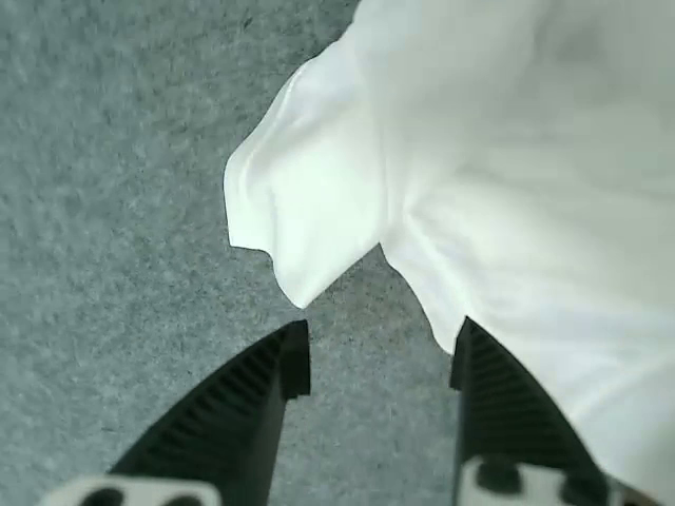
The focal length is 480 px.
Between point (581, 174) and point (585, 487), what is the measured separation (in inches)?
6.84

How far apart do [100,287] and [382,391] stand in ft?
0.578

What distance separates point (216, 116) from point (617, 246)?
20.4cm

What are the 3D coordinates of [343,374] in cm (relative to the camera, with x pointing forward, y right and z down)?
(26.4, 0.4, 6.7)

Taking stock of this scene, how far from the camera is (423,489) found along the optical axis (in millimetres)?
268

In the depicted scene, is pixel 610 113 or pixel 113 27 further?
pixel 113 27

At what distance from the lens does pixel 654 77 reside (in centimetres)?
20.3

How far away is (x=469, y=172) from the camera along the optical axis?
0.213 metres

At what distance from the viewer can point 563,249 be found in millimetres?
218

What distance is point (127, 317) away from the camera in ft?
0.936

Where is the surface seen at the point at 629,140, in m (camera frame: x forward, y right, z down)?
(0.209, 0.128, -0.049)

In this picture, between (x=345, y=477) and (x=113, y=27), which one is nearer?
(x=113, y=27)

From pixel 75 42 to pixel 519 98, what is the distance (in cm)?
23.0

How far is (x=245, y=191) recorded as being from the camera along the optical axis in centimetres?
24.5

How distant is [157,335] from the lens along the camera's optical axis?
0.283 metres

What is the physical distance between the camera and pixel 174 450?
0.084m

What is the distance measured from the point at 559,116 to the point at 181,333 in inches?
8.98

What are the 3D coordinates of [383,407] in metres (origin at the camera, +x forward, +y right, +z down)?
(0.263, 0.026, 0.085)

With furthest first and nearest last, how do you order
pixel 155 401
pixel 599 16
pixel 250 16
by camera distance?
pixel 155 401 > pixel 250 16 > pixel 599 16

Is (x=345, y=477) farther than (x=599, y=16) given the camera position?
Yes

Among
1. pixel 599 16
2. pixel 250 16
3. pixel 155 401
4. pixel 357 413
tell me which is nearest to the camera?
pixel 599 16

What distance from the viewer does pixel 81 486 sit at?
0.240ft

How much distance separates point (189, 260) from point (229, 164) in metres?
0.060
